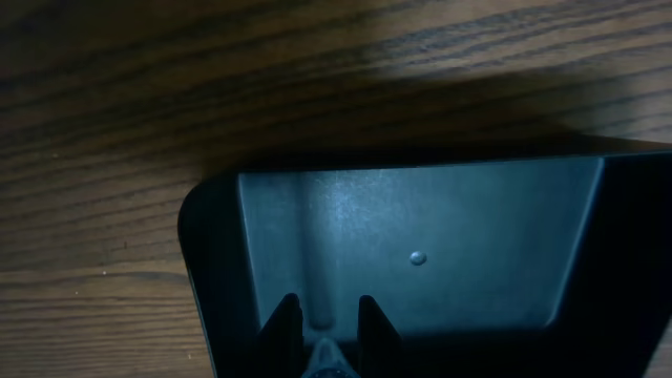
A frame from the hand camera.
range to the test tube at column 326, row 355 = 18 cm
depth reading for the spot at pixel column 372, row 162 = 15 cm
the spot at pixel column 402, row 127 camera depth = 14 cm
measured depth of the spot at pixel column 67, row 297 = 17 cm
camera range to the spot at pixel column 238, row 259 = 15 cm
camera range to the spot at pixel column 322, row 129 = 14 cm
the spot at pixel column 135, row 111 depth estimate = 13 cm
